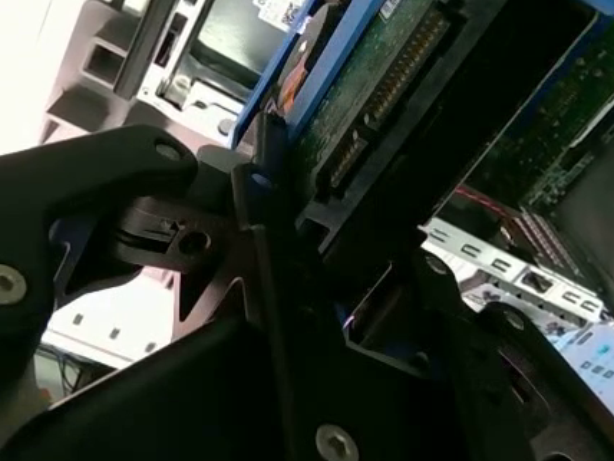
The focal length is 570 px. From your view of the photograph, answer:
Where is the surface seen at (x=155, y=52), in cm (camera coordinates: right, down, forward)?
(-7.0, -8.3, 25.7)

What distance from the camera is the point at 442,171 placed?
0.378ft

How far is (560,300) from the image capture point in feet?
1.144

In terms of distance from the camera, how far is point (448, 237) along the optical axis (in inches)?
12.53

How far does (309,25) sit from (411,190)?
9.5 cm

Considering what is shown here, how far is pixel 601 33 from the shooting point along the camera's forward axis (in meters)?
0.399

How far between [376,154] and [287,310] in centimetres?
4.4

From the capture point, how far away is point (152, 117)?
441 millimetres

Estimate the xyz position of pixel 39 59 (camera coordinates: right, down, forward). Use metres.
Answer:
(-0.206, -0.131, 0.419)

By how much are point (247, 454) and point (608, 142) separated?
48.1 cm

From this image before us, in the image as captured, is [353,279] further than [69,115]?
No

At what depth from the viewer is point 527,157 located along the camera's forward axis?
1.361 feet

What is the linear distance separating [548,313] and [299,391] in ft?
1.243

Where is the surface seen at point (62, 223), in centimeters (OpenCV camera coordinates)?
(-4.0, -0.1, 9.1)

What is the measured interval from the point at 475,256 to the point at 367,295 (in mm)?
213

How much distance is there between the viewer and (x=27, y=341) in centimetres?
6.8

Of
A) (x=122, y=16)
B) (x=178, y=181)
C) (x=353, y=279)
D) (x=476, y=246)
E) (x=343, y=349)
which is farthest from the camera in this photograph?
(x=122, y=16)

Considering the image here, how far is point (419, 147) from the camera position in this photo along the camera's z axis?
4.43 inches

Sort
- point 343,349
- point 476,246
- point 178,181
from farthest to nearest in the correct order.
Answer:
point 476,246 → point 178,181 → point 343,349

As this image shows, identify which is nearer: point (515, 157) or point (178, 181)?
point (178, 181)

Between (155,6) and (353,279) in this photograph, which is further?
(155,6)

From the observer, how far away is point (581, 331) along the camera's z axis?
0.556 meters
